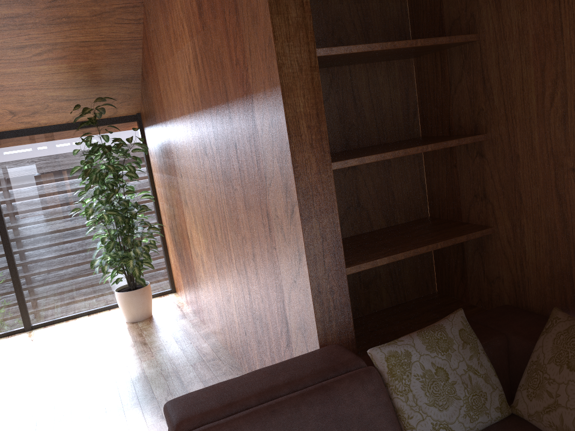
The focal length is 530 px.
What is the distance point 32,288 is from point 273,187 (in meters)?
3.12

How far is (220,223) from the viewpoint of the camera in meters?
2.79

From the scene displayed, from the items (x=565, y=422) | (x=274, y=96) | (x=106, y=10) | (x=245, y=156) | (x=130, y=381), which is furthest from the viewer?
(x=106, y=10)

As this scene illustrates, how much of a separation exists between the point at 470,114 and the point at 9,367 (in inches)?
129

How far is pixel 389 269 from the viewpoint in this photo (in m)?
2.46

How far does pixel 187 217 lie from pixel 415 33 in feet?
6.24

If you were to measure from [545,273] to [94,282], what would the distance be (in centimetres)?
360

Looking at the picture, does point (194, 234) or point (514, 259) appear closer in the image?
point (514, 259)

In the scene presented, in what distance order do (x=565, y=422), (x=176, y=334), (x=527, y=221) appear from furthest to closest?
(x=176, y=334) → (x=527, y=221) → (x=565, y=422)

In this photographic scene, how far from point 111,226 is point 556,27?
3673 mm

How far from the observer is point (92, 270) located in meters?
4.44

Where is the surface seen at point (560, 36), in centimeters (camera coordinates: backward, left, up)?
(-170, -88, 57)

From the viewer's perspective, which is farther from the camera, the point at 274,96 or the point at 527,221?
the point at 527,221

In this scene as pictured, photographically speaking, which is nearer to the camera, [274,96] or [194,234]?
[274,96]

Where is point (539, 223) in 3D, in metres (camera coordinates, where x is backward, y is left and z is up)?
(-1.93, -0.92, -0.03)

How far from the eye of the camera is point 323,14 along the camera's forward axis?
2204mm

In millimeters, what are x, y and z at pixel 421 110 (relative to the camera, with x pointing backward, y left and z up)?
(-2415, -610, 480)

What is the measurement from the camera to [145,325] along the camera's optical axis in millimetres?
3966

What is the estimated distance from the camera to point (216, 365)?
3.10 meters

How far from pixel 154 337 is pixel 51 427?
106 centimetres

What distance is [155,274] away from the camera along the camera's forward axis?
464 centimetres

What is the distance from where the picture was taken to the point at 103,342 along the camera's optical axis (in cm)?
375

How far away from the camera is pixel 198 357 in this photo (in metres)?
3.25
